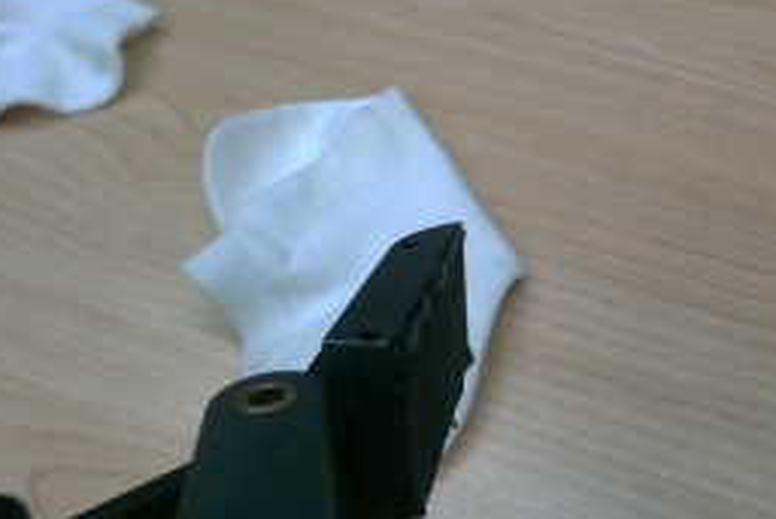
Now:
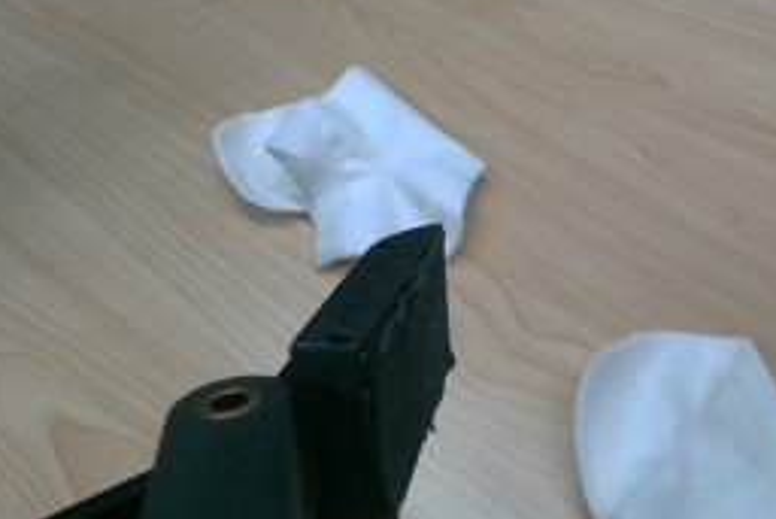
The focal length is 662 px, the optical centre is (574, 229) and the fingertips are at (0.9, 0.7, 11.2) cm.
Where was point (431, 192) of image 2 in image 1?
[87, 36]
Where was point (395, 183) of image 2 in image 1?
[53, 37]
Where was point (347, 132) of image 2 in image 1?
out of view
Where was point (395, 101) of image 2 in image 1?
out of view
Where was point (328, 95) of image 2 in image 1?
out of view
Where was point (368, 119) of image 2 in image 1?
out of view
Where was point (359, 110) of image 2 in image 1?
out of view
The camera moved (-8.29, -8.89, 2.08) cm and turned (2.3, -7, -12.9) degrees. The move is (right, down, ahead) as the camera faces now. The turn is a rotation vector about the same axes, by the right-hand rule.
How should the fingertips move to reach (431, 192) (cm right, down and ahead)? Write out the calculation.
Match in image 1: (87, 36)
Lens distortion: small
Without the rotation = (87, 36) rotated by (-2.3, 7, 12.9) degrees = (253, -9)
Shift in y = -9 - 192 = -201 px
Pixels from centre = -9 - 229 = -238 px
Depth = (focal length * move down - pixels from centre * move ahead) / shift = (662 * (-8.89) - (-238) * 2.08) / (-201) = (-5885.18 - (-495.04)) / (-201) = -5390.14 / (-201) = 26.8 cm
Right of the camera = (x - centre x) * depth / focal length = (431 - 574) * 26.8 / 662 = -5.8 cm
Down from the camera = (y - centre y) * depth / focal length = (192 - 229) * 26.8 / 662 = -1.5 cm
Offset = (right, down, depth) - fingertips = (-5.8, -1.5, 26.8) - (0.9, 0.7, 11.2) = (-6.7, -2.2, 15.6) cm
Would the fingertips close on that exact spot? no
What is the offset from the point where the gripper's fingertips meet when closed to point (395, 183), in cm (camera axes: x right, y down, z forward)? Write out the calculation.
Match in image 1: (53, 37)
Lens distortion: small
Without the rotation = (53, 37) rotated by (-2.3, 7, 12.9) degrees = (224, -14)
Shift in y = -14 - 183 = -197 px
Pixels from centre = -14 - 229 = -243 px
Depth = (focal length * move down - pixels from centre * move ahead) / shift = (662 * (-8.89) - (-243) * 2.08) / (-197) = (-5885.18 - (-505.44)) / (-197) = -5379.74 / (-197) = 27.3 cm
Right of the camera = (x - centre x) * depth / focal length = (395 - 574) * 27.3 / 662 = -7.4 cm
Down from the camera = (y - centre y) * depth / focal length = (183 - 229) * 27.3 / 662 = -1.9 cm
Offset = (right, down, depth) - fingertips = (-7.4, -1.9, 27.3) - (0.9, 0.7, 11.2) = (-8.3, -2.6, 16.1) cm
Would the fingertips close on that exact spot? no
